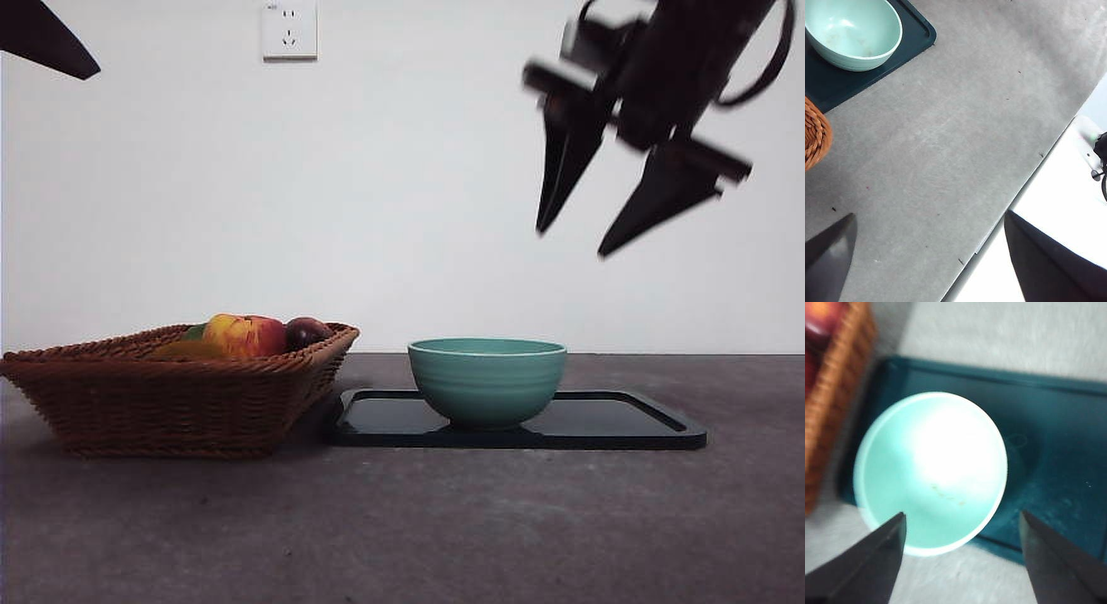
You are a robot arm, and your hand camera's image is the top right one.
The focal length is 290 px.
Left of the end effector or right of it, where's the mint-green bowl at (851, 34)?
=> Left
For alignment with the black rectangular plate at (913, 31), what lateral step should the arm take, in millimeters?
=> 29 mm left
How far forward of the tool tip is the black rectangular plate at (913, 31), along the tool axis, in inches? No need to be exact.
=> 15 in
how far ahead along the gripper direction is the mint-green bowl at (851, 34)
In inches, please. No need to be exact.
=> 13 in
